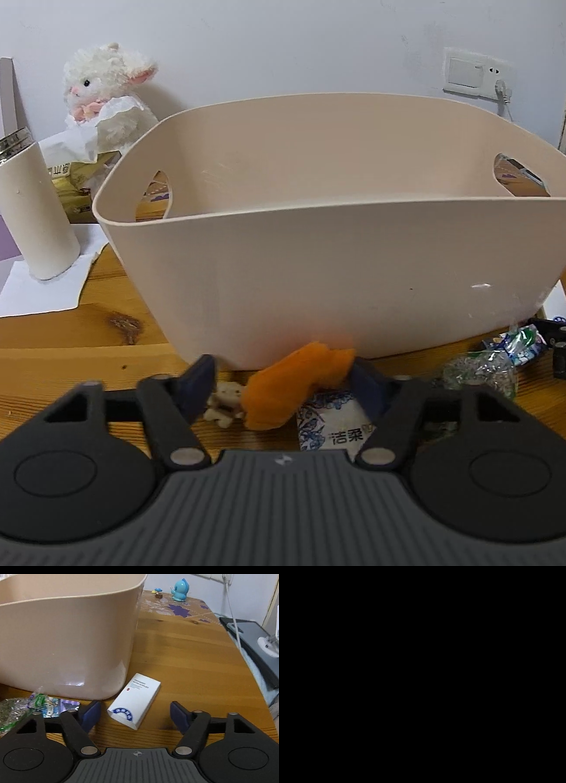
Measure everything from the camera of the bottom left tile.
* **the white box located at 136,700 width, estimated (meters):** 0.033
